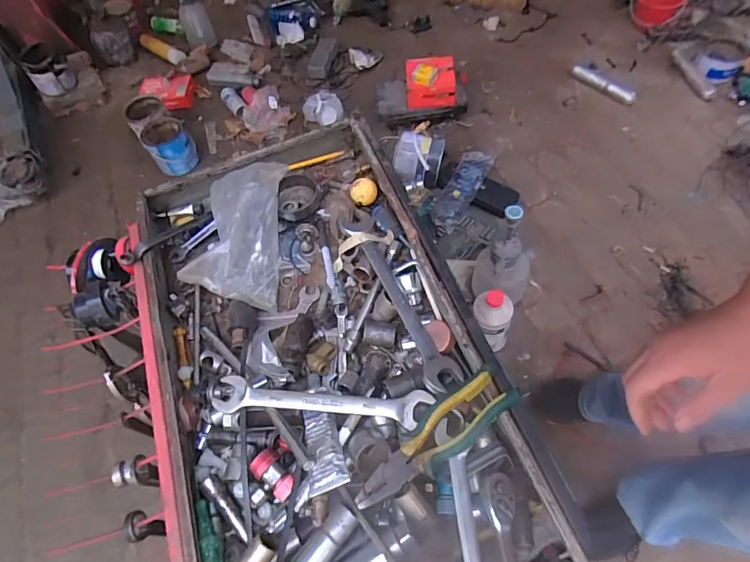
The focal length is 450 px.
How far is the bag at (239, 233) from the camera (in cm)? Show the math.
Edge pixels: (259, 162), (260, 309)
Actual span parallel to the image plane ≈ 20.2 cm
Apparent span = √((260 - 259)² + (309 - 162)²) = 147 px
Distance from the camera = focal length × actual span / apparent span = 450 × 20.2 / 147 = 61.8 cm
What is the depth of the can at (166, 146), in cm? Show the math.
Edge pixels: (154, 120), (188, 173)
Actual span parallel to the image plane ≈ 22.4 cm
Apparent span = √((188 - 154)² + (173 - 120)²) = 63 px
Distance from the camera = focal length × actual span / apparent span = 450 × 22.4 / 63 = 160.0 cm
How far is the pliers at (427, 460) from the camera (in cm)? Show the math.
Edge pixels: (491, 375), (360, 509)
Actual span parallel to the image plane ≈ 19.1 cm
Apparent span = √((491 - 360)² + (509 - 375)²) = 187 px
Distance from the camera = focal length × actual span / apparent span = 450 × 19.1 / 187 = 46.0 cm
